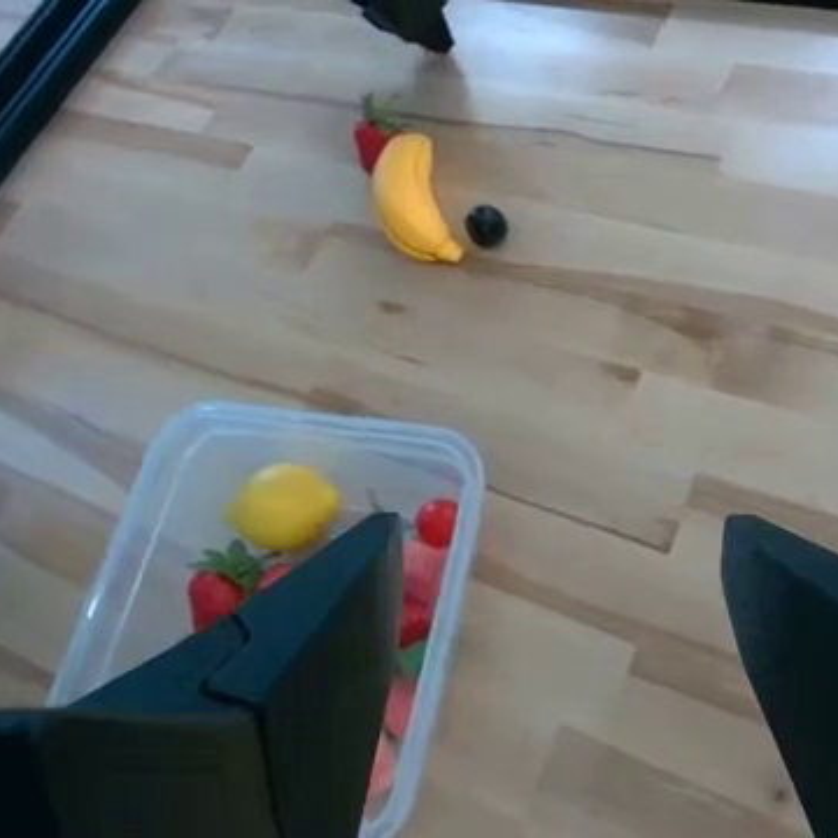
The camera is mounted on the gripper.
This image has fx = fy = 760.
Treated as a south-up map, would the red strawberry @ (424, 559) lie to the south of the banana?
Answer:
no
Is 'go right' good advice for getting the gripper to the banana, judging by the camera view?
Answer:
no
